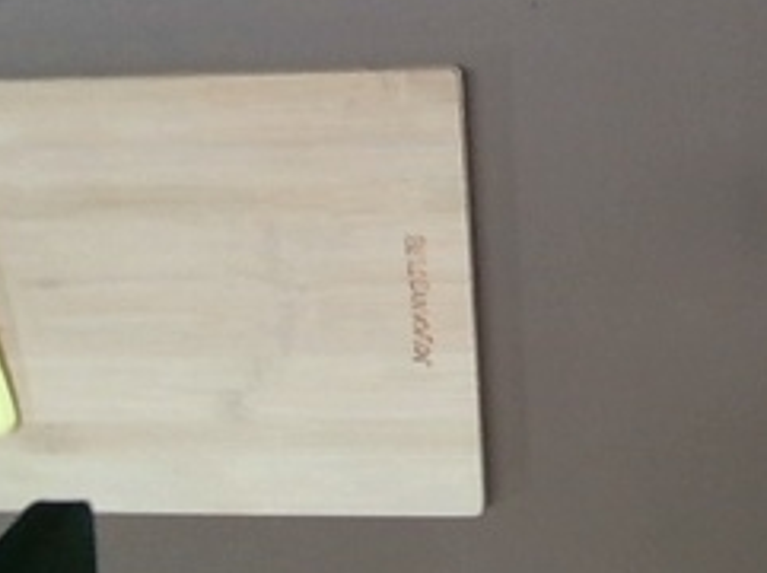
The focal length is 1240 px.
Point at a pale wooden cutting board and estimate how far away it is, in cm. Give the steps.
Position in the image: (221, 262)
Opposite edges: (149, 77), (160, 510)
Apparent span = sqrt((160 - 149)^2 + (510 - 77)^2) = 433 px
Physical span ≈ 23.6 cm
Depth = focal length * physical span / apparent span = 1240 * 23.6 / 433 = 67.6 cm
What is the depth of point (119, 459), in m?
0.660
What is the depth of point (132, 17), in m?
0.622
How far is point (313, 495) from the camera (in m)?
0.654
